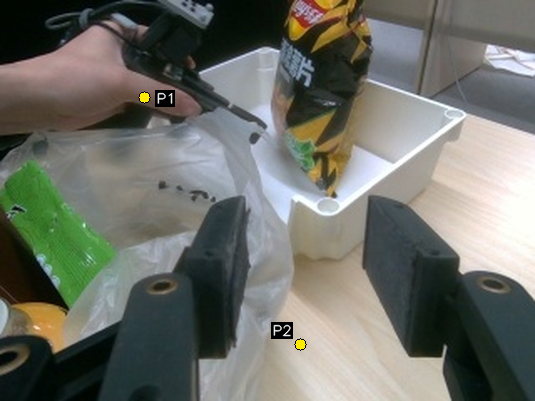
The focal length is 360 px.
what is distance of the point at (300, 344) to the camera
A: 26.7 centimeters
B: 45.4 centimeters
A
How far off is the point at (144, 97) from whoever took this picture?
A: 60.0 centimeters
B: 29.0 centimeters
B
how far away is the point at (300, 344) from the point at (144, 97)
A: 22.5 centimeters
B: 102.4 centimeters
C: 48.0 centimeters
A
